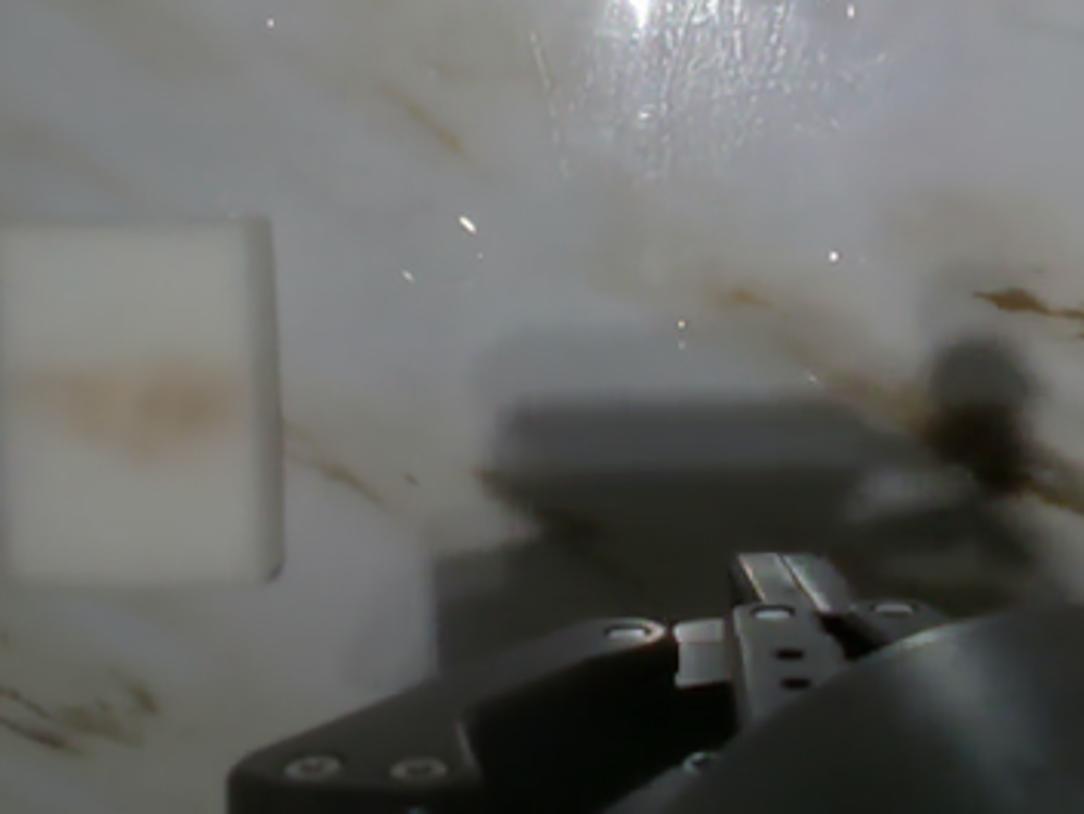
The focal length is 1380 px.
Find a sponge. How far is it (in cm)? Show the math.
Location: (139, 317)
Endpoints: (133, 227), (147, 586)
Span in pixels = √((147 − 133)² + (586 − 227)²) = 359 px
Real span ≈ 9.5 cm
Distance from the camera = focal length × real span / span in pixels = 1380 × 9.5 / 359 = 36.5 cm
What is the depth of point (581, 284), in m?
0.385
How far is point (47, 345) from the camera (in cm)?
36.5
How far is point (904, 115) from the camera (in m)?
0.377
